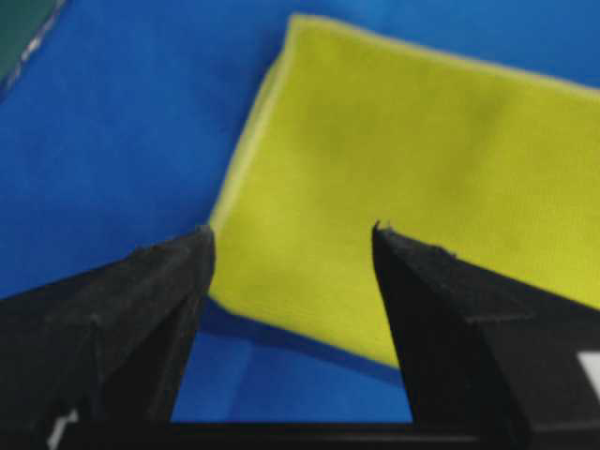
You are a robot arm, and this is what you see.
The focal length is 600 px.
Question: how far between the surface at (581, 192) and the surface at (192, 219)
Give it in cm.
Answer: 15.7 centimeters.

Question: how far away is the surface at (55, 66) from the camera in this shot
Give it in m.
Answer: 0.289 meters.

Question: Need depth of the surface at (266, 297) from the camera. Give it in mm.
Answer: 229 millimeters.

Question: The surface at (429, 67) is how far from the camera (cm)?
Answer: 26.8 centimeters.

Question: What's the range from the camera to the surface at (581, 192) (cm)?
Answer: 23.6 centimeters.

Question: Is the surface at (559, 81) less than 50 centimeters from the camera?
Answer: Yep.

